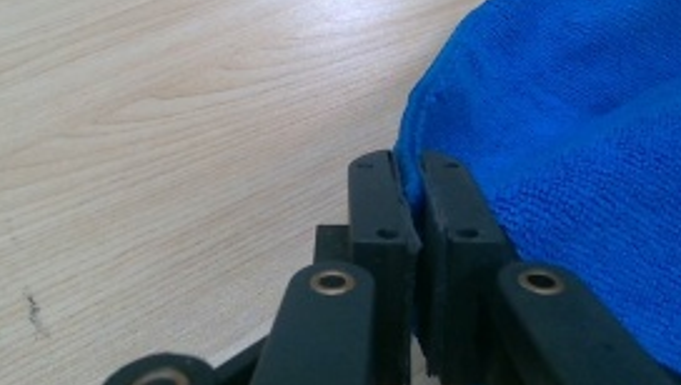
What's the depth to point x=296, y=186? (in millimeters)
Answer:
189 millimeters
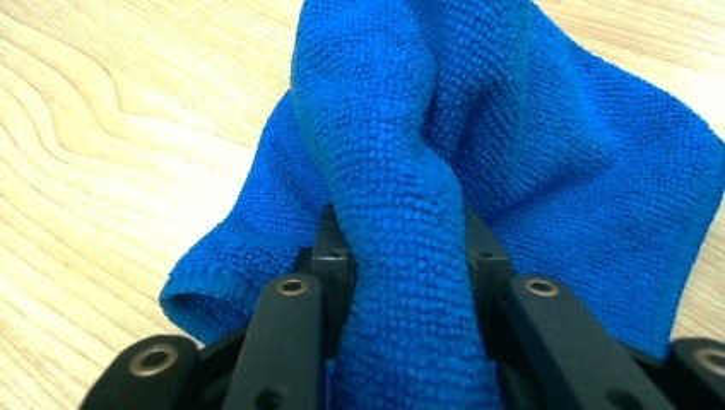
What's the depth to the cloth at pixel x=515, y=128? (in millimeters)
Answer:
93 millimeters
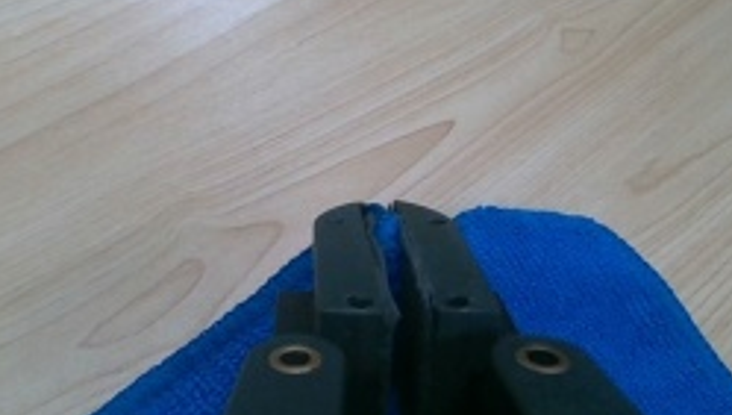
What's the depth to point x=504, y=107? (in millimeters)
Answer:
226 millimeters
